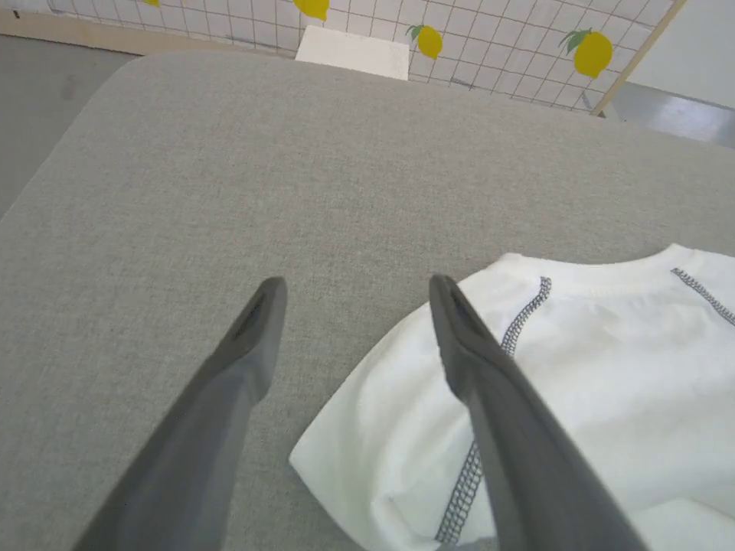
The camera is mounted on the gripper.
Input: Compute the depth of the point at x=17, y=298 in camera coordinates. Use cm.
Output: Approximately 19.1 centimetres
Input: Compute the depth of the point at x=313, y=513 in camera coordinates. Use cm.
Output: Approximately 16.6 centimetres
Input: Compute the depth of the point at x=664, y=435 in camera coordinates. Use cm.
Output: Approximately 19.9 centimetres
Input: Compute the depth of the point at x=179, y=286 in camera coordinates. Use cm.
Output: Approximately 20.7 centimetres
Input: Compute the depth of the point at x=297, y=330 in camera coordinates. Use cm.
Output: Approximately 20.3 centimetres
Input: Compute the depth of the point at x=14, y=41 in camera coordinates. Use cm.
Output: Approximately 79.1 centimetres
